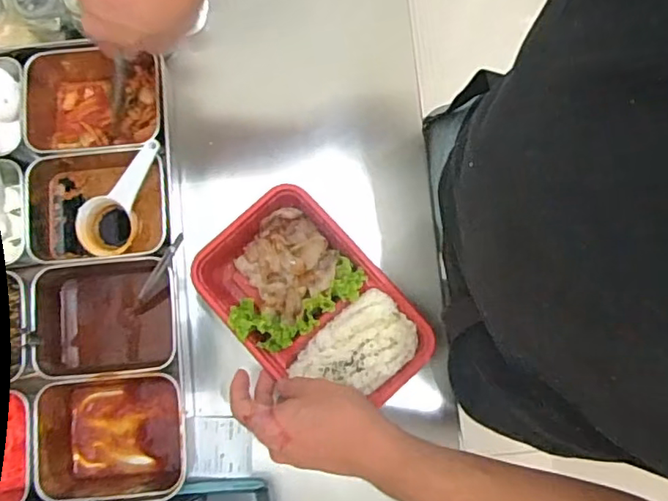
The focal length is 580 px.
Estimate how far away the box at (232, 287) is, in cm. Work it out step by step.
Edge pixels: (230, 224), (393, 396)
Real size: about 22.4 cm
Size in pixels = sqrt((393 - 230)^2 + (396 - 224)^2) = 237 px
Depth = focal length * real size / size in pixels = 580 * 22.4 / 237 = 54.8 cm
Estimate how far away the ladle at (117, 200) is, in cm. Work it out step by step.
Edge pixels: (149, 141), (118, 255)
Real size: about 11.4 cm
Size in pixels = sqrt((149 - 118)^2 + (255 - 141)^2) = 118 px
Depth = focal length * real size / size in pixels = 580 * 11.4 / 118 = 56.0 cm
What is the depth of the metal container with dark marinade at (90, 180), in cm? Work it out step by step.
Edge pixels: (26, 209), (168, 209)
Real size: about 14.0 cm
Size in pixels = 168 - 26 = 142 px
Depth = focal length * real size / size in pixels = 580 * 14.0 / 142 = 57.2 cm
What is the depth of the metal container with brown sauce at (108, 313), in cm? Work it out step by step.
Edge pixels: (31, 317), (174, 317)
Real size: about 13.6 cm
Size in pixels = 174 - 31 = 143 px
Depth = focal length * real size / size in pixels = 580 * 13.6 / 143 = 55.2 cm
